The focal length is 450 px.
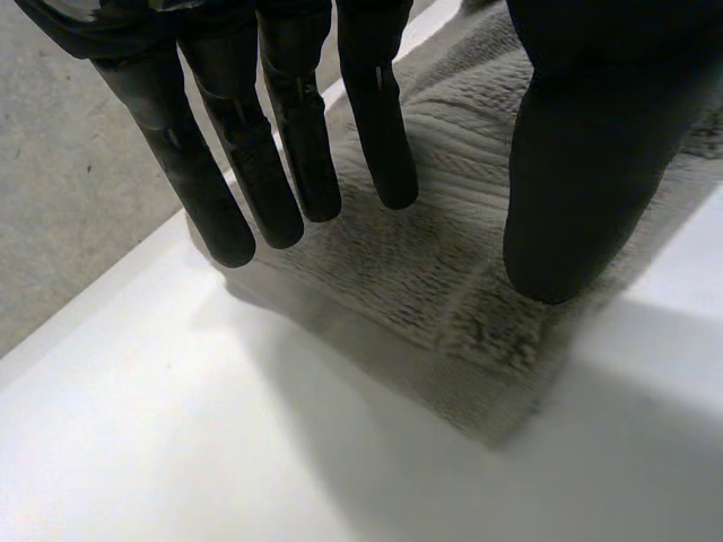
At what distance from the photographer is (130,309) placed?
0.325 meters

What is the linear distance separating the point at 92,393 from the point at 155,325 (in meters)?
0.049

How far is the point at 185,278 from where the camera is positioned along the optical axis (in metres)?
0.307

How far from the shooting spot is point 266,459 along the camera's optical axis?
138mm

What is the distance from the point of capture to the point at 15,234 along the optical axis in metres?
0.492

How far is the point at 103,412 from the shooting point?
22.1 centimetres

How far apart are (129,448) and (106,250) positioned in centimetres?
43.0

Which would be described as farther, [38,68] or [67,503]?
[38,68]

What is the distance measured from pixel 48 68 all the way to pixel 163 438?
49.1cm

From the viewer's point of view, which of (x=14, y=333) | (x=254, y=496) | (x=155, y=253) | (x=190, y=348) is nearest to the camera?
(x=254, y=496)

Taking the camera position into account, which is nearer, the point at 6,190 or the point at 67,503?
the point at 67,503

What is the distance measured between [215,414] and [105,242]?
46.0 cm

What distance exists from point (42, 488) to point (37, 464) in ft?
0.087

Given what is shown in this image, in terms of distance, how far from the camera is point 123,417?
0.204m

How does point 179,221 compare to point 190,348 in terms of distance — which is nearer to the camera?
point 190,348

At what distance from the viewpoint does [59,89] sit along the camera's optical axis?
1.584ft

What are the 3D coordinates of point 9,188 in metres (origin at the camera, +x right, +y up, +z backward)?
(-0.386, 0.095, -0.480)

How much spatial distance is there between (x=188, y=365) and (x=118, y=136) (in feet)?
1.402

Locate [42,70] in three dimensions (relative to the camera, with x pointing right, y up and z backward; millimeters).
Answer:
(-344, 220, -472)

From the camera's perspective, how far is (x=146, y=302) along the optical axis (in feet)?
1.051

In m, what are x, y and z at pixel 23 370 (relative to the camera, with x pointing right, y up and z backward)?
(-0.296, -0.084, -0.383)

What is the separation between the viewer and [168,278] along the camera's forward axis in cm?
33.1

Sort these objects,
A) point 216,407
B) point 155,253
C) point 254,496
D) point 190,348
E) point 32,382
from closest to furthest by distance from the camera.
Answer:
point 254,496
point 216,407
point 190,348
point 32,382
point 155,253
